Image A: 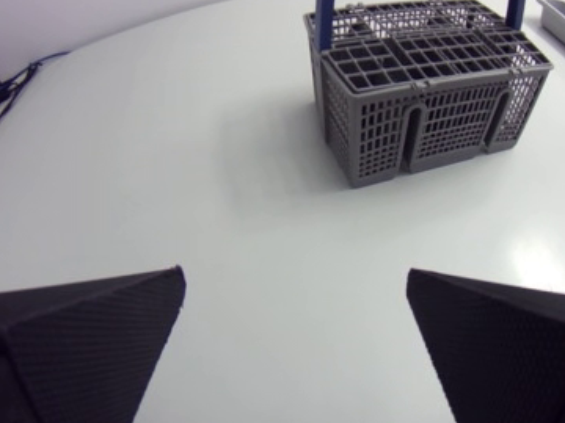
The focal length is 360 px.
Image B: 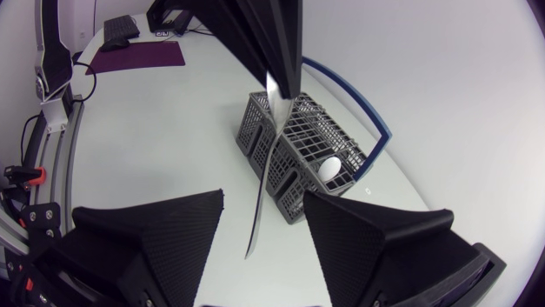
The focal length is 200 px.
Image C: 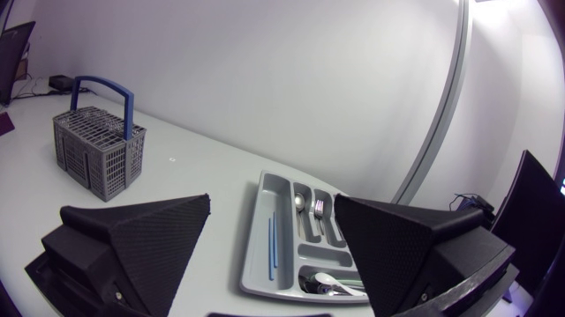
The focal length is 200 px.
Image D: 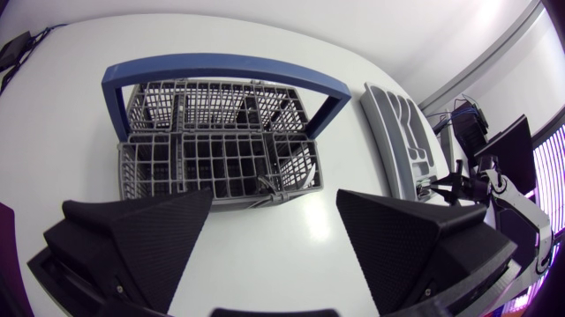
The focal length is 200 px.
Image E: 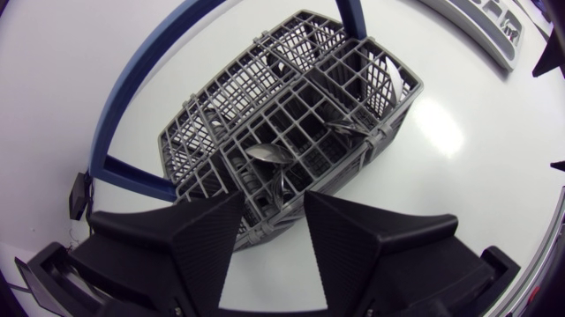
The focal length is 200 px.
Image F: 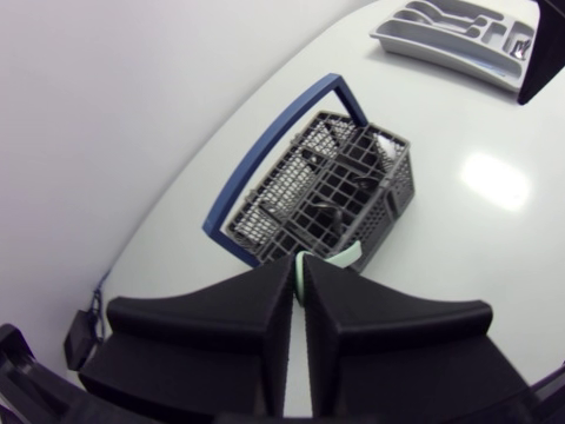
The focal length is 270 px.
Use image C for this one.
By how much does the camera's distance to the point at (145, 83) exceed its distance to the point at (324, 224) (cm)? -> 22.0 centimetres
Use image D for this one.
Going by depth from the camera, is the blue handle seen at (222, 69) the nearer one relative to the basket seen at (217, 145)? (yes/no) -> yes
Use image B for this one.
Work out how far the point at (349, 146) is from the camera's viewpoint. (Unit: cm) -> 33.6 centimetres
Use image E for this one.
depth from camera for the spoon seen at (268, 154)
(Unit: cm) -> 11.9 centimetres
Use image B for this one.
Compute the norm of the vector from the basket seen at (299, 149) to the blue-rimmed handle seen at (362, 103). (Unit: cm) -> 11.0 centimetres
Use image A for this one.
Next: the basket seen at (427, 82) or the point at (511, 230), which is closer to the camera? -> the basket seen at (427, 82)
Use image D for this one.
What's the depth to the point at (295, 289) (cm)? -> 26.1 centimetres
